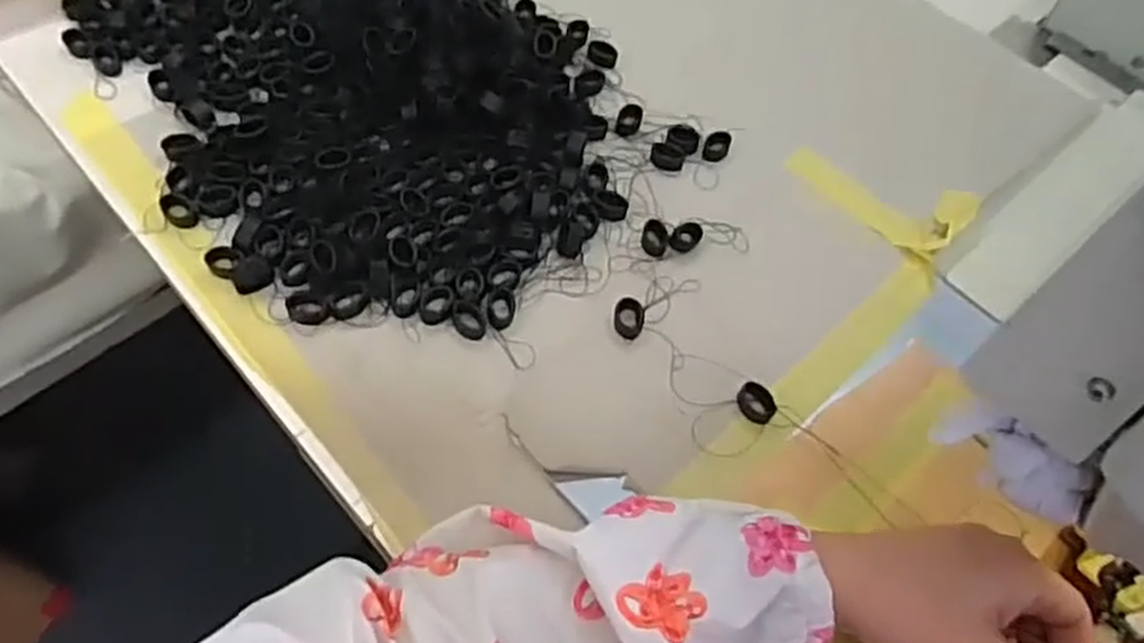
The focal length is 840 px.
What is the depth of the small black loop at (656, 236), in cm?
47.0
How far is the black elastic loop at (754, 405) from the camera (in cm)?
41.8
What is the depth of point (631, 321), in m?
0.434
